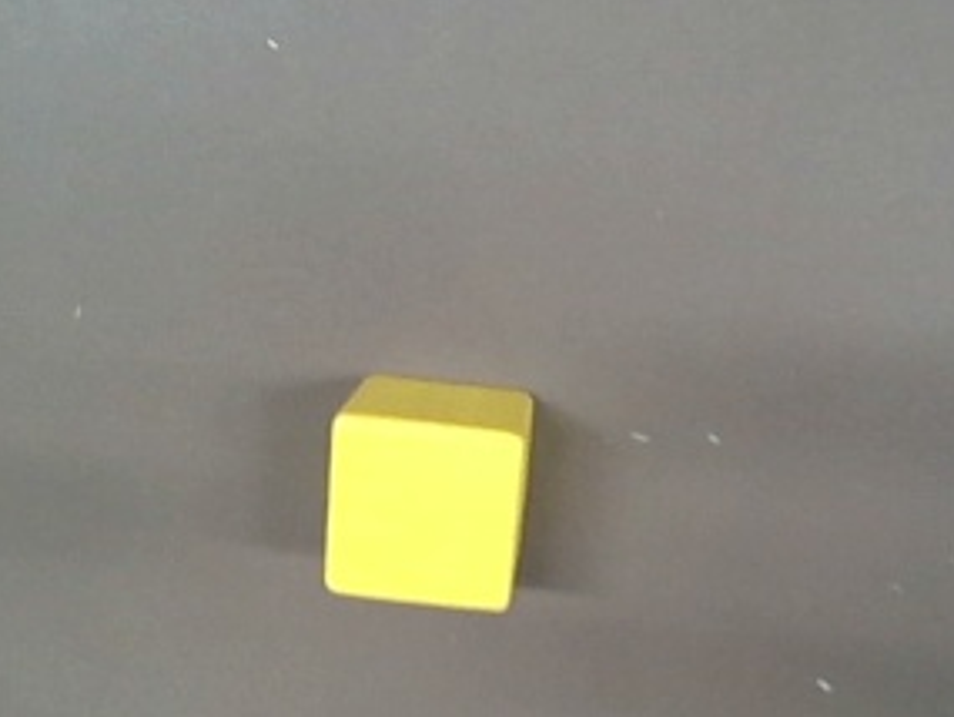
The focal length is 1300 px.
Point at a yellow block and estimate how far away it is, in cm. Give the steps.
Pixel: (433, 457)
Opposite edges: (331, 483), (524, 502)
Apparent size = √((524 − 331)² + (502 − 483)²) = 194 px
Physical size ≈ 5.0 cm
Distance from the camera = focal length × physical size ÷ apparent size = 1300 × 5.0 ÷ 194 = 33.5 cm
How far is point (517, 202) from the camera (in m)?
0.36
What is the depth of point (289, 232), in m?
0.37
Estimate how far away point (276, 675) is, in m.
0.41
